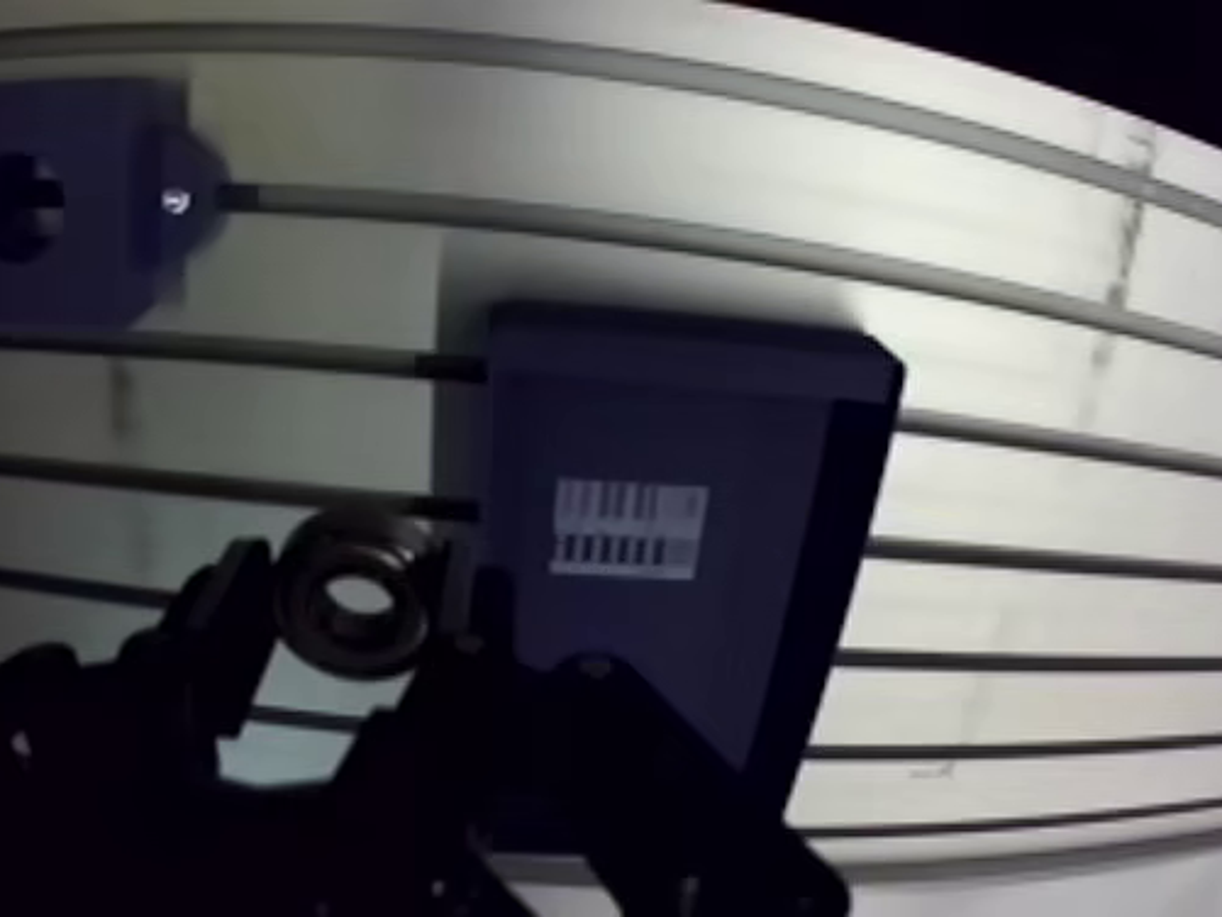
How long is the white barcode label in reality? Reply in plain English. Based on the photo, the length of the white barcode label is estimated at 0.050 meters.
